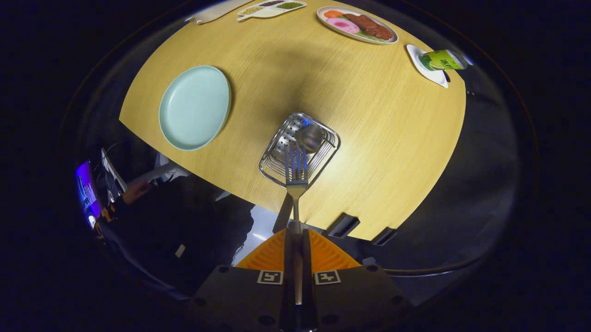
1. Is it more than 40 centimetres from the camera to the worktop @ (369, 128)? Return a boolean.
False
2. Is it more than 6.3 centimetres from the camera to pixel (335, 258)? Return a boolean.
True
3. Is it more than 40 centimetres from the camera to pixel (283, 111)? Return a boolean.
False
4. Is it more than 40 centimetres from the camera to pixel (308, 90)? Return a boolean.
False
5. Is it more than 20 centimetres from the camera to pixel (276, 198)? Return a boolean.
True
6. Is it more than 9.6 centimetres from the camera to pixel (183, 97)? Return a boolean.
True
